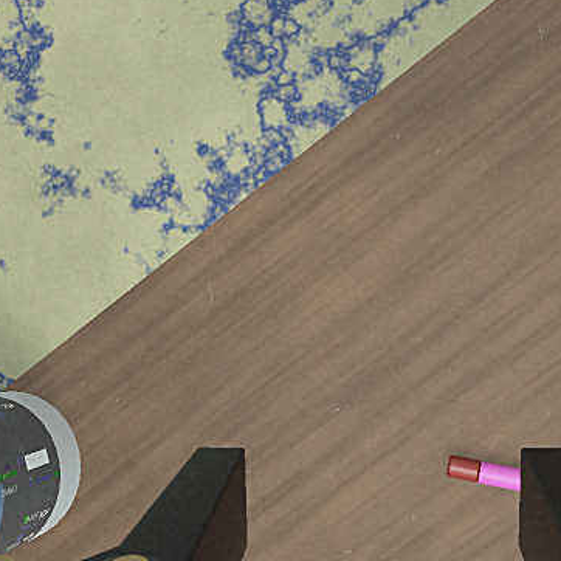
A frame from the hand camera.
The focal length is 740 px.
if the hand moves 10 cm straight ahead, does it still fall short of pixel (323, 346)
yep
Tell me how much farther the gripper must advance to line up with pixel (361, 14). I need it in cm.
approximately 19.3 cm
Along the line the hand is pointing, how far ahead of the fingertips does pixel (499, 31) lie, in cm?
approximately 18.3 cm
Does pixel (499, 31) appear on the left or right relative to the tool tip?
right
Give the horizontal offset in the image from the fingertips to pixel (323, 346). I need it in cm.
2.4 cm left
